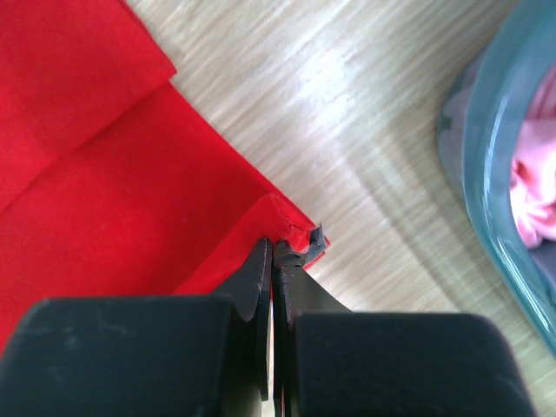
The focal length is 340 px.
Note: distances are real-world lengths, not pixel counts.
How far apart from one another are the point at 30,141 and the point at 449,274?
285 mm

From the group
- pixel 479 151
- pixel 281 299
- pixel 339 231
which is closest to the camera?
pixel 281 299

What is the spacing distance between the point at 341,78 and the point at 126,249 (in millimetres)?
164

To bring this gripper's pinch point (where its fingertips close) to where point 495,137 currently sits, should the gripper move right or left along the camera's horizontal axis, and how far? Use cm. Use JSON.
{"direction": "right", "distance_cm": 8.6}

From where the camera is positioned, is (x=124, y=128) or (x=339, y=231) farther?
(x=339, y=231)

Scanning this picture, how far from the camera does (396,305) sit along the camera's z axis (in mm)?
257

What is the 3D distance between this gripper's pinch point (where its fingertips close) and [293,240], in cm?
1.0

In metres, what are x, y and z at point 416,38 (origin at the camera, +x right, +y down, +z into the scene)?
(0.078, -0.096, 0.192)

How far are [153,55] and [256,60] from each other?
54mm

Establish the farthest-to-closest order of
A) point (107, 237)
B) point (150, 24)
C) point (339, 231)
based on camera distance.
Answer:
point (339, 231)
point (107, 237)
point (150, 24)

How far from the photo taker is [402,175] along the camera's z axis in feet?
0.723

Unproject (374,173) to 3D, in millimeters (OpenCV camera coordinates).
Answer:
(61, -22, 217)

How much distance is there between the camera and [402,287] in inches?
9.91

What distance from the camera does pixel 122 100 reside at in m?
0.181

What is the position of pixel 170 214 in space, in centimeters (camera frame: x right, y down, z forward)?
(-6.5, 0.4, 20.3)

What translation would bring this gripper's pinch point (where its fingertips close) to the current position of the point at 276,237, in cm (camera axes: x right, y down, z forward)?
(0.2, -0.5, 0.6)

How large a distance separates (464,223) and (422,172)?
54 mm

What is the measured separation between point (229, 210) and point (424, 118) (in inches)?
5.20

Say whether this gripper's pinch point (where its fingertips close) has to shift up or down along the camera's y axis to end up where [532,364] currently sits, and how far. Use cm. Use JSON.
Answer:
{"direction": "down", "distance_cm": 12.2}

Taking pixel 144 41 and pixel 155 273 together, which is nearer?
pixel 144 41

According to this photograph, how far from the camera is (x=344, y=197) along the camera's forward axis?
22.1 cm

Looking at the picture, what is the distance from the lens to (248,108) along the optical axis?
0.635ft

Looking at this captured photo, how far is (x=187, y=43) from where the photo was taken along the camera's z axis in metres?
0.178

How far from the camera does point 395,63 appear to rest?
0.195m

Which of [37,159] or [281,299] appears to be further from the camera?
[37,159]

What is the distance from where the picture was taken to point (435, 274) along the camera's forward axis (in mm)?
252

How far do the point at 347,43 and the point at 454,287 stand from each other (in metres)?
0.194
